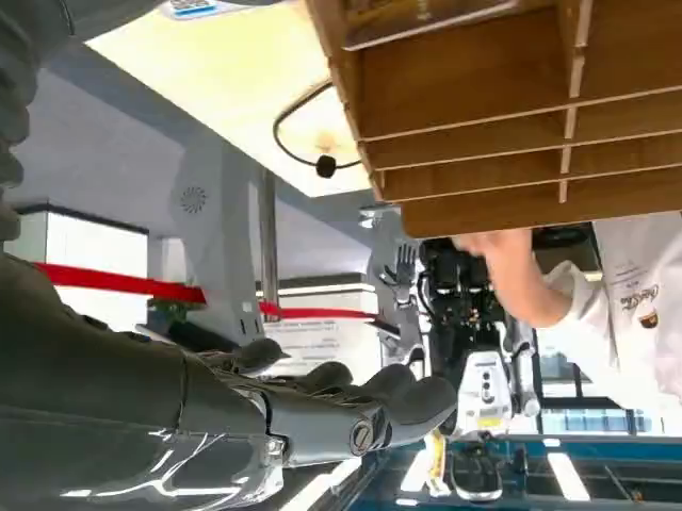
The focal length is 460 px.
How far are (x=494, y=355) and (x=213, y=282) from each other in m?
1.277

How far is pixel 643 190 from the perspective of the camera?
0.259 meters

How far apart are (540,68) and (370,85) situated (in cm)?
8.2

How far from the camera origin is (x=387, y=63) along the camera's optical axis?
23.9 centimetres

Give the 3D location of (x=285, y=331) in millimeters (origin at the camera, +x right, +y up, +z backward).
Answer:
(-794, -1075, -6504)

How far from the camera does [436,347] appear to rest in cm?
211.0

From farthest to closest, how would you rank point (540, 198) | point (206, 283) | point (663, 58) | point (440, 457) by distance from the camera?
1. point (440, 457)
2. point (206, 283)
3. point (540, 198)
4. point (663, 58)

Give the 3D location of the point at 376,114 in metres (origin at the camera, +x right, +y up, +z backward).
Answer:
(0.018, 0.072, -0.236)

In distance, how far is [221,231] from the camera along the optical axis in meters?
1.424

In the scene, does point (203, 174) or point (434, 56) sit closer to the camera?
point (434, 56)

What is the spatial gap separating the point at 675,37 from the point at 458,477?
224.2 cm

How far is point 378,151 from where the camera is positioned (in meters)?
0.254

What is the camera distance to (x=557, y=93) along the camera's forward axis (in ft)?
0.691

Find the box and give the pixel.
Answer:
(563, 118)

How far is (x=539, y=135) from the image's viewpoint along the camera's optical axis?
9.11 inches

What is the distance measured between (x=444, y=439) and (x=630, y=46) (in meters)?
2.066

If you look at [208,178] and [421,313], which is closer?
[208,178]

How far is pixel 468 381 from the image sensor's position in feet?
6.525
